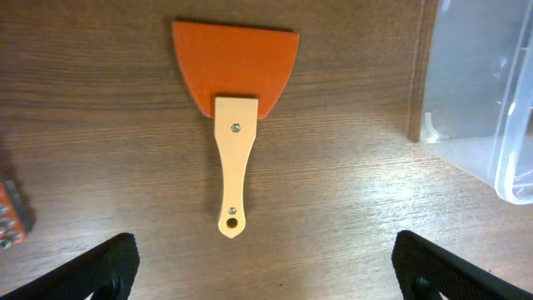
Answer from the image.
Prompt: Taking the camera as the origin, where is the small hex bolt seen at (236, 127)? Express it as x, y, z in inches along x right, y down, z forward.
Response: -1.0, -0.7, 8.6

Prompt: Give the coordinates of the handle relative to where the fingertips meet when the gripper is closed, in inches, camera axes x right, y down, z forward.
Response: -0.9, -2.6, 4.6

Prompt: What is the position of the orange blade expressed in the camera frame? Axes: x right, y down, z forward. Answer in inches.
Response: -1.0, -2.8, 8.3

